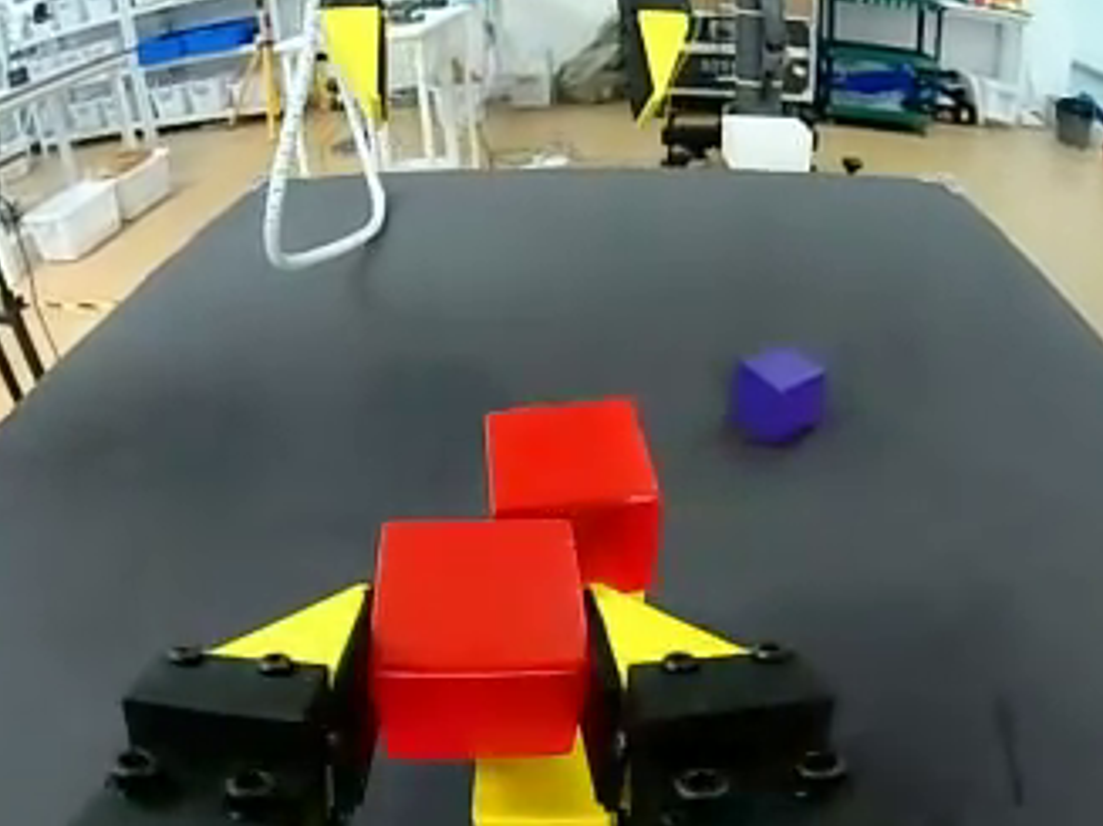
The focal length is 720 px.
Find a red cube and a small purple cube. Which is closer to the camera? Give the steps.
Red cube: pixel (477, 611), depth ≈ 9.4 cm
Small purple cube: pixel (777, 396), depth ≈ 29.4 cm
Comparison: 9.4 < 29.4
Closer: red cube
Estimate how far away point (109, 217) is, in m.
2.761
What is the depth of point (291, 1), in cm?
393.9
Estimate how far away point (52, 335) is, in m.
2.045
